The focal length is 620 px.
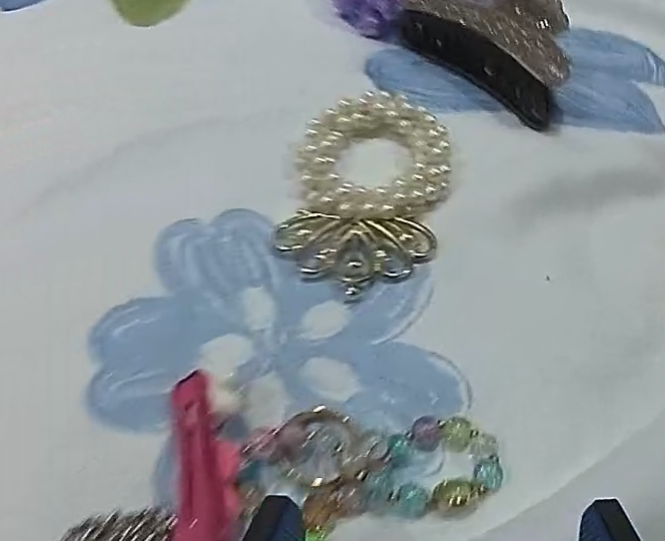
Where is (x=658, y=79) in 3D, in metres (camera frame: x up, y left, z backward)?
(0.112, -0.174, -0.297)

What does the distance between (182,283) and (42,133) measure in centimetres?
10.3

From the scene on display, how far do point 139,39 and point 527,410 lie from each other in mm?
236

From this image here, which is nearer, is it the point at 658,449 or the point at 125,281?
the point at 658,449

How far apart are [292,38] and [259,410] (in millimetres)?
188

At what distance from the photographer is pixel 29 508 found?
146mm

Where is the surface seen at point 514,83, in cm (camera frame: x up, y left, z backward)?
(8.3, -7.5, -25.1)

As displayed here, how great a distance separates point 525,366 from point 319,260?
0.07 meters

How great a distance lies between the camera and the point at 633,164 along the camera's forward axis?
0.795 ft

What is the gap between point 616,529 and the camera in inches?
3.42

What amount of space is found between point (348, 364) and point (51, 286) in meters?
0.10

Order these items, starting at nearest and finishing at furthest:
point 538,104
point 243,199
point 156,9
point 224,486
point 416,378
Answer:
point 224,486
point 416,378
point 243,199
point 538,104
point 156,9

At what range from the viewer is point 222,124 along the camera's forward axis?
238mm

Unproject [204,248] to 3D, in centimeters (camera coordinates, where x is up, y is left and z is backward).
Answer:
(0.8, 4.2, -20.1)

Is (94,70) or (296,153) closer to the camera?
(296,153)

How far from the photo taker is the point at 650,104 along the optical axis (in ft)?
0.90

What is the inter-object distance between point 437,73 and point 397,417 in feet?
0.56

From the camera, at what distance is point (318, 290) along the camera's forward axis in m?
0.20

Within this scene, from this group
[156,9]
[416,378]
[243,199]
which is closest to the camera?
[416,378]

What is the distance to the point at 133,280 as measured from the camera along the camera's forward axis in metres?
0.19

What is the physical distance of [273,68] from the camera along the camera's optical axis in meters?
0.26

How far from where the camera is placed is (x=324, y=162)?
0.22 m

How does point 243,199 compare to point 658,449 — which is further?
point 243,199
